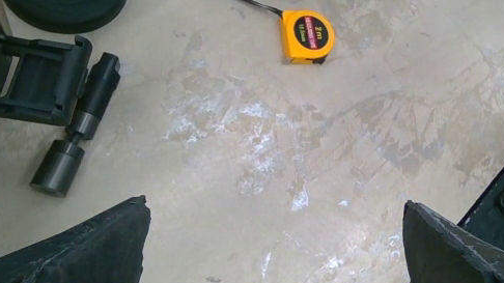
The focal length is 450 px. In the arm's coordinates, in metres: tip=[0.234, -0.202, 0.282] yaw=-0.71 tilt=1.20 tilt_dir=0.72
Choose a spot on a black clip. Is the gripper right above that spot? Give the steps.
Black clip: at (20, 76)
Where the gripper would land: (186, 260)
Error right in the image ≈ -0.119 m
Error up in the image ≈ 0.094 m
Image right, in the arm's axes = (cos(yaw), sin(yaw)) = (cos(-0.71), sin(-0.71)) = (0.758, -0.652)
Image up, in the arm's axes = (-sin(yaw), cos(yaw)) = (0.652, 0.758)
Move = error right * image right + error up * image up = -0.119 * (0.758, -0.652) + 0.094 * (0.652, 0.758) = (-0.029, 0.149) m
Target = tip + move = (0.234, -0.202) + (-0.029, 0.149) = (0.205, -0.053) m
Distance to move = sqrt((-0.029)^2 + 0.149^2) = 0.152 m
Lined up (within 0.02 m)? 0.152 >= 0.02, so no
